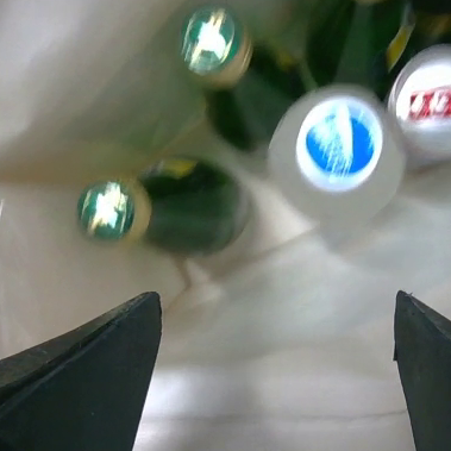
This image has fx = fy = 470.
(1) Suppose the robot wants the bag at column 56, row 88 dead centre in its view. Should it rotate the camera left or right?
Solution: left
(2) When the green bottle at column 185, row 207 and the Perrier bottle at column 357, row 35 are slid together sideways, which edge of the green bottle at column 185, row 207 makes contact, left or right?
Solution: right
(3) Of two statements, 'the bag at column 56, row 88 is left of the centre' and 'the bag at column 56, row 88 is right of the centre', which is true, the second or the first?
Solution: the first
(4) If the image were wrongly displayed as its mirror image, which way would one look from the green bottle at column 185, row 207 to find the Perrier bottle at column 357, row 35, left or right?
Solution: left
(5) Calling sorted(objects, key=lambda o: o.y) on pixel coordinates with y pointing down, which is first, the Perrier bottle at column 357, row 35 or the green bottle at column 185, row 207?
Solution: the Perrier bottle
(6) Sorting by position in the frame with the highest in the image listed first, which of the Perrier bottle at column 357, row 35 or the green bottle at column 185, row 207 comes first?
Solution: the Perrier bottle
